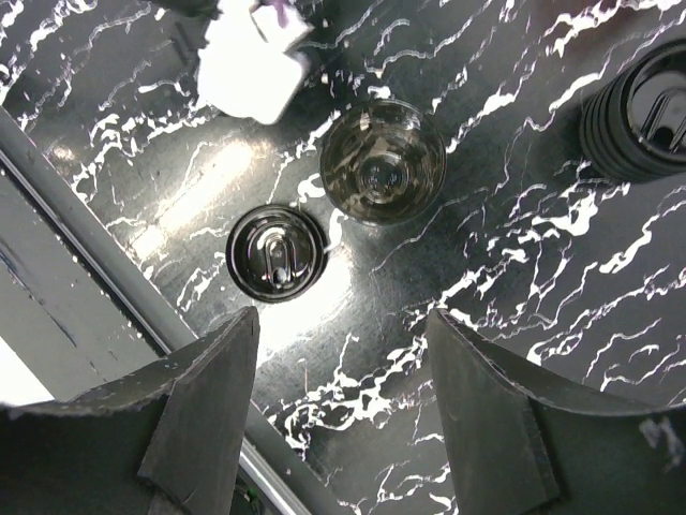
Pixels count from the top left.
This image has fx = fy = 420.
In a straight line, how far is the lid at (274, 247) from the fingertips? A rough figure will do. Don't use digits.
twenty-five centimetres

